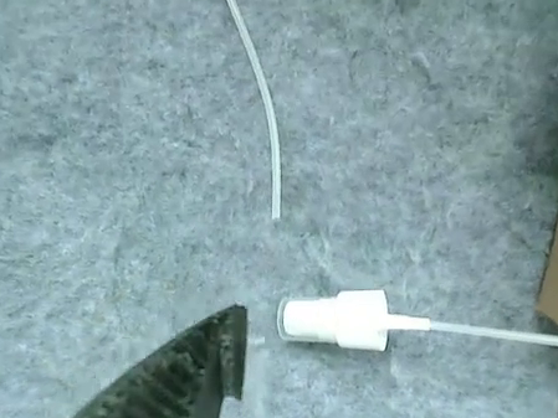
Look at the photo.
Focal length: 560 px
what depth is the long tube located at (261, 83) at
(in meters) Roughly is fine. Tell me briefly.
0.22 metres from the camera.

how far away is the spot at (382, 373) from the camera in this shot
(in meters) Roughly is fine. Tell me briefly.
Somewhere near 0.23 metres.

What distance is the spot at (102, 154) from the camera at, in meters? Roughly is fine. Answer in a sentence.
I'd estimate 0.23 metres.

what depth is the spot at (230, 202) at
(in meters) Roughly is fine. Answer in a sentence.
Its depth is about 0.23 metres.

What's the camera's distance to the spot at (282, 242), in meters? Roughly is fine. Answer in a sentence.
The camera is 0.23 metres from the spot at (282, 242).

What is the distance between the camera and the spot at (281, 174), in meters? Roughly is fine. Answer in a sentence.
Its depth is about 0.23 metres.

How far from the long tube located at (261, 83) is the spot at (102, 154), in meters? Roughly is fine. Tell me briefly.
approx 0.07 metres

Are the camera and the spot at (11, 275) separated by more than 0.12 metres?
Yes.

